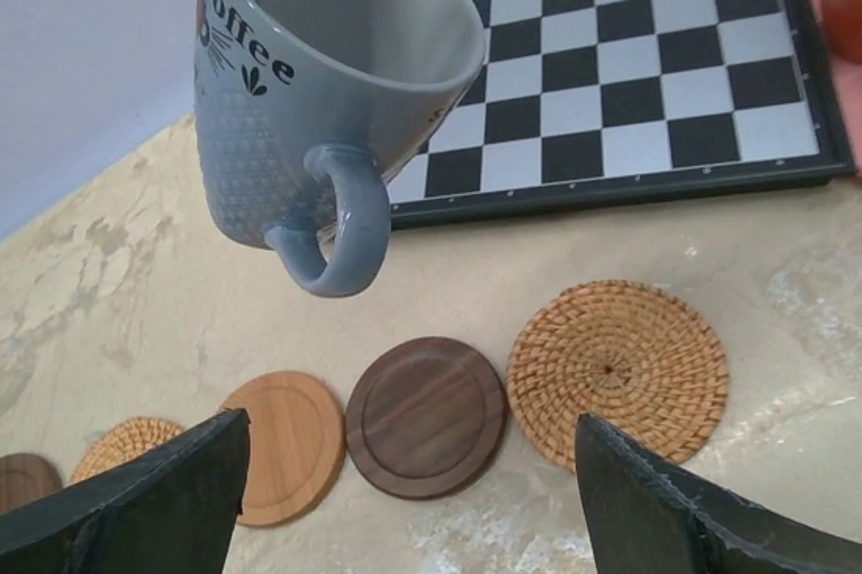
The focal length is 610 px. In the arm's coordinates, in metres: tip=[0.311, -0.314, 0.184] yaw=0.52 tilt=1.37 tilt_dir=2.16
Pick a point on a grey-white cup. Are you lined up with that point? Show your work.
Grey-white cup: pixel (329, 77)
Where the gripper would land if lowered vertically: (532, 546)
Offset right in the image ~ 0.001 m
Offset up in the image ~ 0.057 m
Image right, in the arm's axes = (cos(yaw), sin(yaw)) = (cos(0.52), sin(0.52)) = (0.868, 0.497)
Image up, in the arm's axes = (-sin(yaw), cos(yaw)) = (-0.497, 0.868)
Move = offset right * image right + offset up * image up = 0.001 * (0.868, 0.497) + 0.057 * (-0.497, 0.868) = (-0.027, 0.050) m
New position = tip + move = (0.311, -0.314) + (-0.027, 0.050) = (0.284, -0.264) m
Distance to move = sqrt((-0.027)**2 + 0.050**2) = 0.057 m
Lined up (within 0.02 m)? 0.057 >= 0.02, so no
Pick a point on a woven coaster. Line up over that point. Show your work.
Woven coaster: pixel (617, 351)
Where the gripper would land if lowered vertically: (532, 546)
Offset right in the image ~ 0.052 m
Offset up in the image ~ 0.090 m
Image right, in the arm's axes = (cos(yaw), sin(yaw)) = (cos(0.52), sin(0.52)) = (0.868, 0.497)
Image up, in the arm's axes = (-sin(yaw), cos(yaw)) = (-0.497, 0.868)
Move = offset right * image right + offset up * image up = 0.052 * (0.868, 0.497) + 0.090 * (-0.497, 0.868) = (0.000, 0.104) m
New position = tip + move = (0.311, -0.314) + (0.000, 0.104) = (0.311, -0.210) m
Distance to move = sqrt(0.000**2 + 0.104**2) = 0.104 m
Lined up already (within 0.02 m)? 0.104 >= 0.02, so no
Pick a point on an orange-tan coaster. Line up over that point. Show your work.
Orange-tan coaster: pixel (294, 413)
Where the gripper would land if lowered vertically: (532, 546)
Offset right in the image ~ -0.129 m
Offset up in the image ~ 0.076 m
Image right, in the arm's axes = (cos(yaw), sin(yaw)) = (cos(0.52), sin(0.52)) = (0.868, 0.497)
Image up, in the arm's axes = (-sin(yaw), cos(yaw)) = (-0.497, 0.868)
Move = offset right * image right + offset up * image up = -0.129 * (0.868, 0.497) + 0.076 * (-0.497, 0.868) = (-0.150, 0.002) m
New position = tip + move = (0.311, -0.314) + (-0.150, 0.002) = (0.161, -0.312) m
Distance to move = sqrt((-0.150)**2 + 0.002**2) = 0.150 m
Lined up already (within 0.02 m)? 0.150 >= 0.02, so no
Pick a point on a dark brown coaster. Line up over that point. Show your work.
Dark brown coaster: pixel (426, 413)
Where the gripper would land if lowered vertically: (532, 546)
Offset right in the image ~ -0.051 m
Offset up in the image ~ 0.068 m
Image right, in the arm's axes = (cos(yaw), sin(yaw)) = (cos(0.52), sin(0.52)) = (0.868, 0.497)
Image up, in the arm's axes = (-sin(yaw), cos(yaw)) = (-0.497, 0.868)
Move = offset right * image right + offset up * image up = -0.051 * (0.868, 0.497) + 0.068 * (-0.497, 0.868) = (-0.078, 0.034) m
New position = tip + move = (0.311, -0.314) + (-0.078, 0.034) = (0.233, -0.280) m
Distance to move = sqrt((-0.078)**2 + 0.034**2) = 0.085 m
Lined up already (within 0.02 m)? 0.085 >= 0.02, so no
